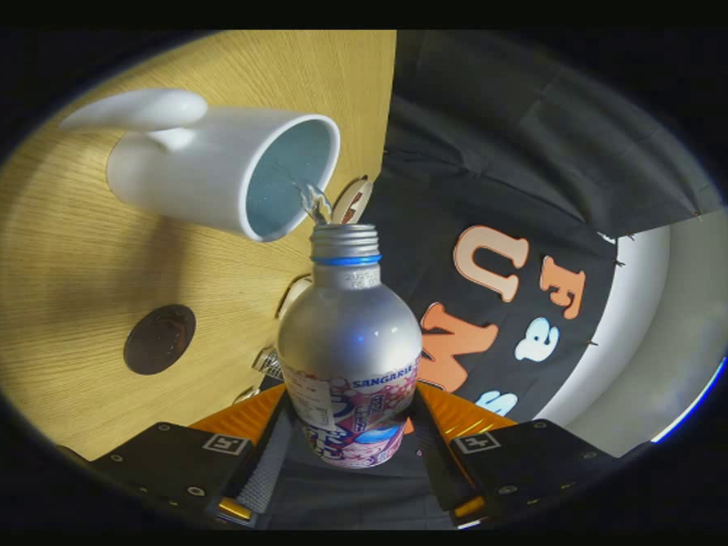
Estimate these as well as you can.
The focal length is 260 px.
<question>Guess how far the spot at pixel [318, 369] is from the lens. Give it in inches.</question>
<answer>About 3.8 in.</answer>
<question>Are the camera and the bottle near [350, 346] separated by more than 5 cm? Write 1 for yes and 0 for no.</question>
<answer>1</answer>
